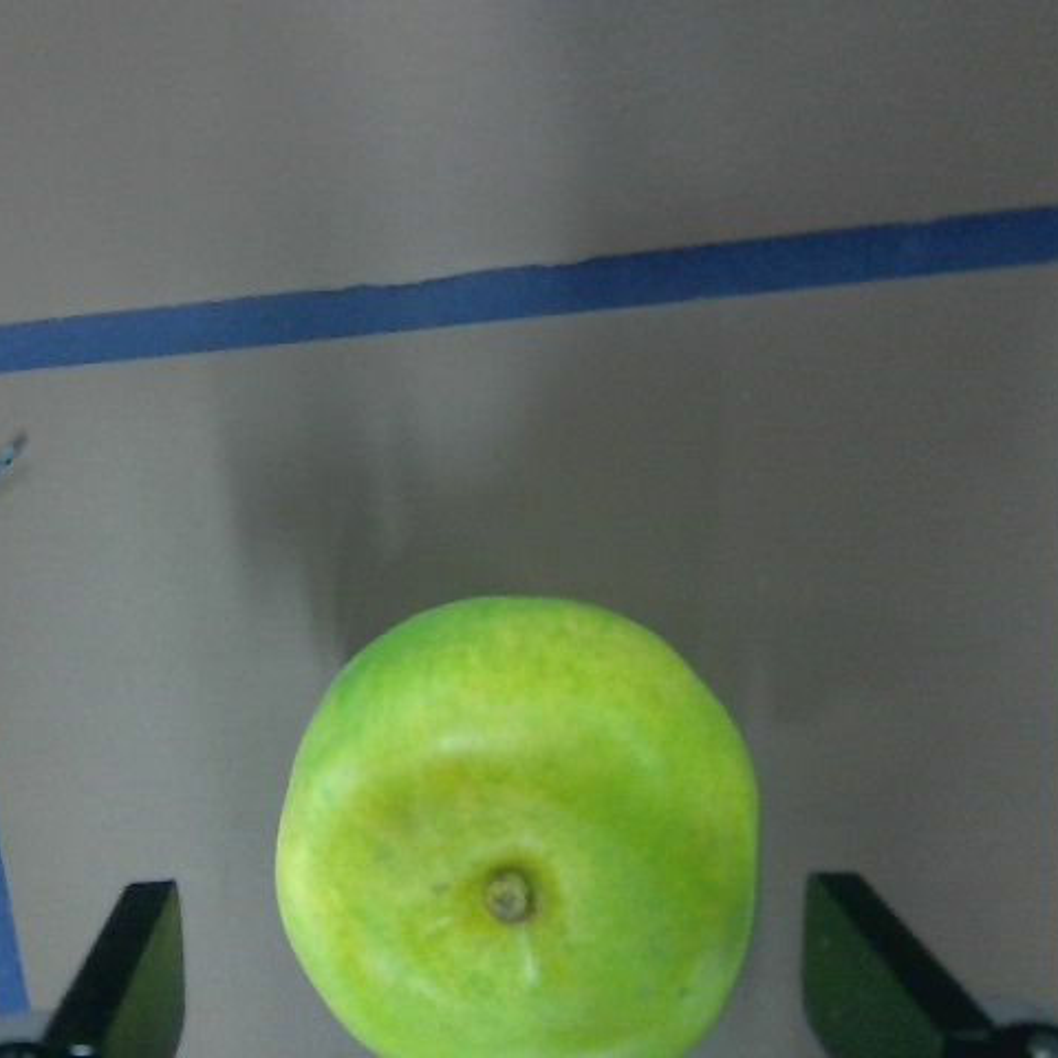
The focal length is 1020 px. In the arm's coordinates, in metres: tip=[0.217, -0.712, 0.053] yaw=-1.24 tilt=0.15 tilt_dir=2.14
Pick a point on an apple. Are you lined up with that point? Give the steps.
Apple: pixel (516, 865)
Spot straight below the gripper: (486, 899)
Offset right in the image ≈ 0.005 m
Offset up in the image ≈ 0.009 m
Image right, in the arm's axes = (cos(yaw), sin(yaw)) = (cos(-1.24), sin(-1.24)) = (0.325, -0.946)
Image up, in the arm's axes = (-sin(yaw), cos(yaw)) = (0.946, 0.325)
Move = offset right × image right + offset up × image up = 0.005 × (0.325, -0.946) + 0.009 × (0.946, 0.325) = (0.010, -0.002) m
New position = tip + move = (0.217, -0.712) + (0.010, -0.002) = (0.227, -0.714) m
Length of the move = √(0.010² + (-0.002)²) = 0.010 m
Lined up (within 0.02 m)? 0.010 < 0.02, so yes
